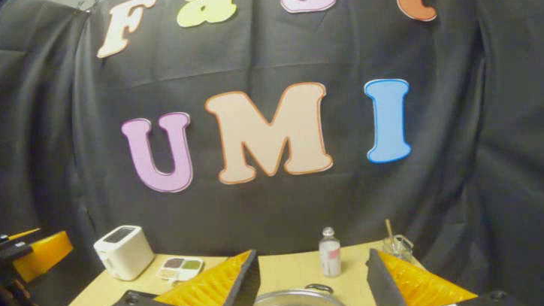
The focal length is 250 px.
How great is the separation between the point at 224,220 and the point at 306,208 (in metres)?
0.296

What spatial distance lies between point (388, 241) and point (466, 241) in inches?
18.99

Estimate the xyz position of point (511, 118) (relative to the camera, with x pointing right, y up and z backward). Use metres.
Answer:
(0.843, 0.147, -0.531)

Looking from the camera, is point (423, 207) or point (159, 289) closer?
point (159, 289)

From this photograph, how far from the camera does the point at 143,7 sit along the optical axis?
0.715 m

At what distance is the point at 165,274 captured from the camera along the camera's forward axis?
0.682 m

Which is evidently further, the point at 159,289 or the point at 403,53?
the point at 403,53

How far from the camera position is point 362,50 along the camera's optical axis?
29.53 inches

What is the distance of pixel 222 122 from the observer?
2.525 feet

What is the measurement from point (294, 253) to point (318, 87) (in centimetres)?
67.7

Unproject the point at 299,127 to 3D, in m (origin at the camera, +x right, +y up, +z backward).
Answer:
(0.089, 0.095, -0.778)

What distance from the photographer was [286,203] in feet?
2.638

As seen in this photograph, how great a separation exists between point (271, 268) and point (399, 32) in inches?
43.48

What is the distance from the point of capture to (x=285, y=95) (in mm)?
766

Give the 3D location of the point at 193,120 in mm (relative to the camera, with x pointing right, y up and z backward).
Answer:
(-264, 119, -765)

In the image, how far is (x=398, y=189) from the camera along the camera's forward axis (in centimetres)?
79.7

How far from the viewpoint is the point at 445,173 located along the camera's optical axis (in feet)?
2.585

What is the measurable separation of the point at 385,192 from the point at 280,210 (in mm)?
392

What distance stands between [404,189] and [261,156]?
0.546 m

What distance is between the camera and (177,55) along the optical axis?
2.437 feet

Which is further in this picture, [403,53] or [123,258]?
[403,53]
